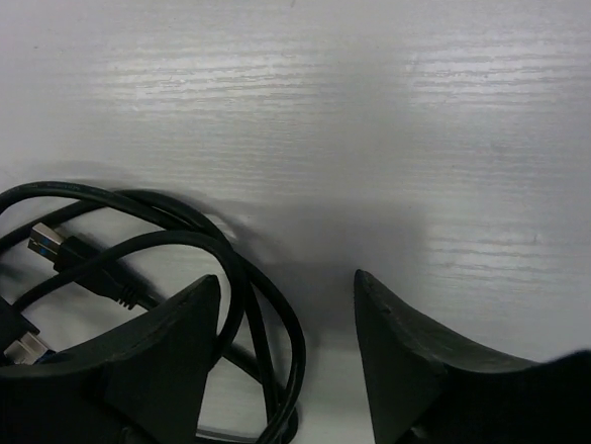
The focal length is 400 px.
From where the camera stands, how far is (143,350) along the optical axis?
0.080 metres

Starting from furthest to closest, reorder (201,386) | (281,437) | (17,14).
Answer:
(281,437) → (17,14) → (201,386)

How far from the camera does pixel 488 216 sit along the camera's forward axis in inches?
5.43

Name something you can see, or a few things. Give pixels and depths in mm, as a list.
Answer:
- USB plug (51, 240): 157 mm

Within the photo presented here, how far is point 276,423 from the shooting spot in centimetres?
16.0

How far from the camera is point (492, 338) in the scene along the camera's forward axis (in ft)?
0.489

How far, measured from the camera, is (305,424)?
172 mm

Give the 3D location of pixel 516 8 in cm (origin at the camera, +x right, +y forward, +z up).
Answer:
(6.8, 12.1, 6.5)

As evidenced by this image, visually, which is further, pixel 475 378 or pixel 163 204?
pixel 163 204

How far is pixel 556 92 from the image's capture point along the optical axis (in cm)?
12.5

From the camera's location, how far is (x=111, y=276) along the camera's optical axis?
15.8 centimetres

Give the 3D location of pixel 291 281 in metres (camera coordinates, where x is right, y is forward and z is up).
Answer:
(-0.002, 0.155, -0.023)

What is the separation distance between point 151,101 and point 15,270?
0.098 m

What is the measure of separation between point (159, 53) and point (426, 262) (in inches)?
4.76

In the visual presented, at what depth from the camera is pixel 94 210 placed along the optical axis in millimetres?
160

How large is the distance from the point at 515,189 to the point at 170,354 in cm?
12.0

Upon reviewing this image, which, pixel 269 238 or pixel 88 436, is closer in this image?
pixel 88 436
